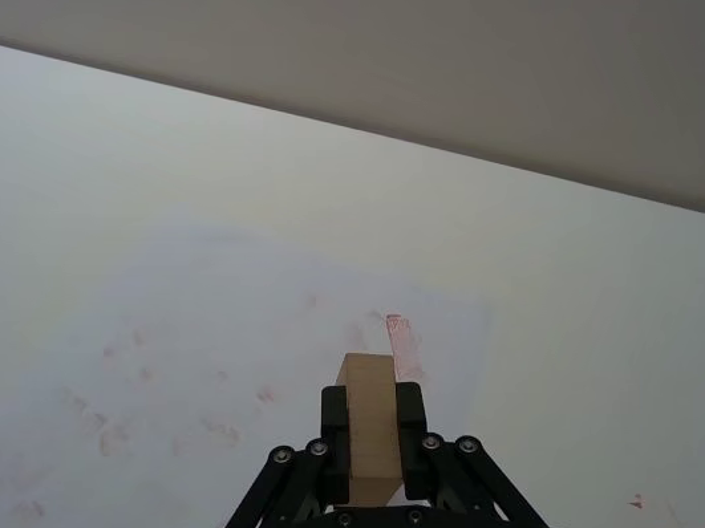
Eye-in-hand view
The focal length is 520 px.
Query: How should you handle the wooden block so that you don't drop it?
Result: Keep your fingers closed firmly on its two opposite sides and move it smoothly.
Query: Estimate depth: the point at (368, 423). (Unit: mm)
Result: The camera is 178 millimetres from the point at (368, 423).
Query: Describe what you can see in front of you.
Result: My black gripper is holding a light-coloured wooden block over a pale, flat surface. A white sheet with faint reddish smudges lies on it, along with a pink rectangular mark near the block. Beyond the surface's slanted edge is a plain greyish-brown area.
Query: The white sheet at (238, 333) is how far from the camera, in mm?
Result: The white sheet at (238, 333) sits about 307 millimetres away.
